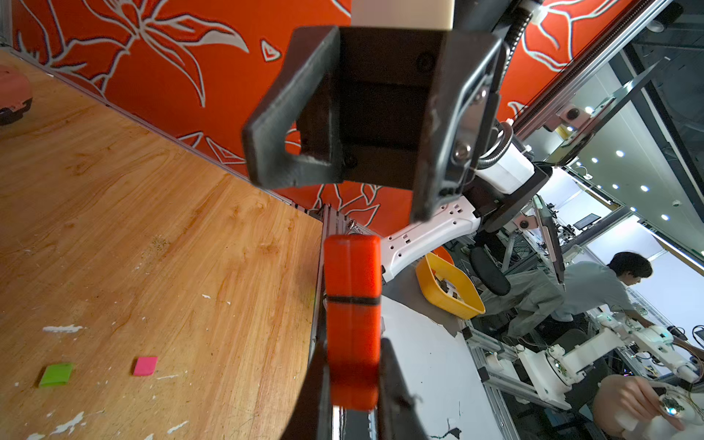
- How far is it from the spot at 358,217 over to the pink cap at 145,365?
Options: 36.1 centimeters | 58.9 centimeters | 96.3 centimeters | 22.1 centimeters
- 58.9 centimeters
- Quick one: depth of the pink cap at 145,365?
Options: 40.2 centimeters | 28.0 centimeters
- 28.0 centimeters
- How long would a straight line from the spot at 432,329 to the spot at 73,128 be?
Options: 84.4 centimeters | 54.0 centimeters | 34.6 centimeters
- 84.4 centimeters
